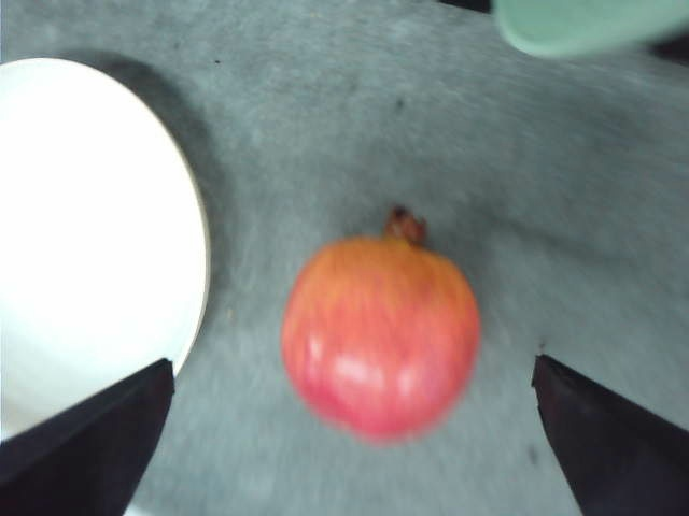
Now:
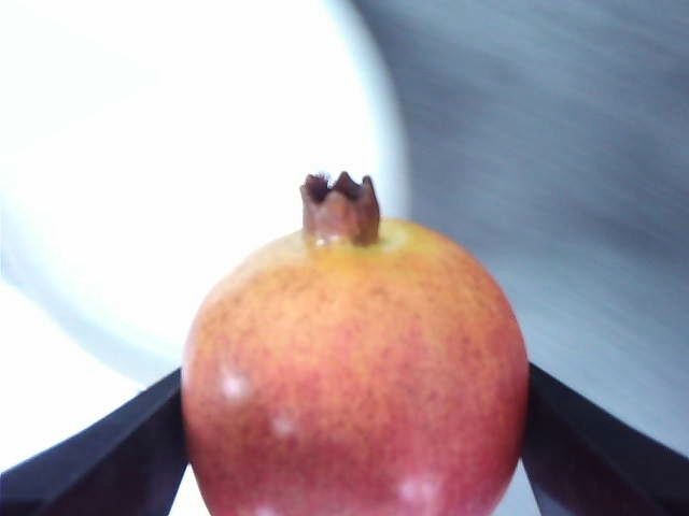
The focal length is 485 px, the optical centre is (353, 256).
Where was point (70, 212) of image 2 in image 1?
out of view
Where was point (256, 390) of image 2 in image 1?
moved
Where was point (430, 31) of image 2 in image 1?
[203, 115]
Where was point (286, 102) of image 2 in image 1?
[120, 187]
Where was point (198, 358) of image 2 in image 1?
moved
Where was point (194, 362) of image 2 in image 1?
moved
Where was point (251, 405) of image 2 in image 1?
moved
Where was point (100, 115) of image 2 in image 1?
out of view
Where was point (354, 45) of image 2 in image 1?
[153, 136]
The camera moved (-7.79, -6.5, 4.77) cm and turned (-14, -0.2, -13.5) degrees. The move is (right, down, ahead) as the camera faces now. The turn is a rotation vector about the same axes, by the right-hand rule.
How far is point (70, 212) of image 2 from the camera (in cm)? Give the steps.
Same point in image 1: out of view, so can't triangulate
Depth by eye: about 23.6 cm
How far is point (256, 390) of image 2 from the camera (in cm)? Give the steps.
Same point in image 1: it moved, so can't triangulate
Depth by eye: about 7.8 cm
